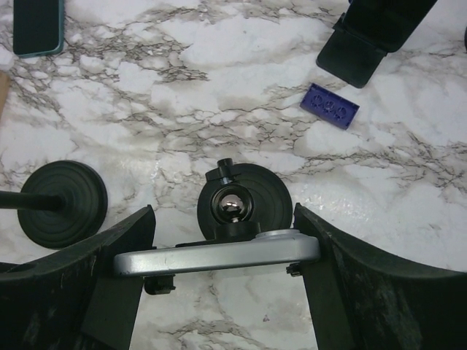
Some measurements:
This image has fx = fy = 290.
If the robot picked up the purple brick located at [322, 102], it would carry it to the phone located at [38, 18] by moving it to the left in the frame.
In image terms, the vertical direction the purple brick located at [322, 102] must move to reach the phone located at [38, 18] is up.
